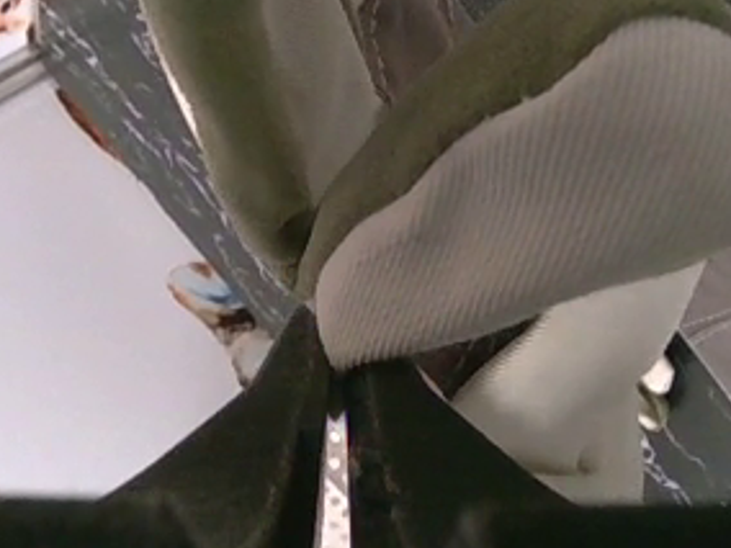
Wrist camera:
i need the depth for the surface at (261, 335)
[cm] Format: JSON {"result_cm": 101.1}
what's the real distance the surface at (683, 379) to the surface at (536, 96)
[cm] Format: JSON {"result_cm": 42.9}
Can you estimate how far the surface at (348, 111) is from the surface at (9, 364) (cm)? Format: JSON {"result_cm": 85.7}
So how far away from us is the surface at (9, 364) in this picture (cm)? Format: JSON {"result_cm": 93.7}
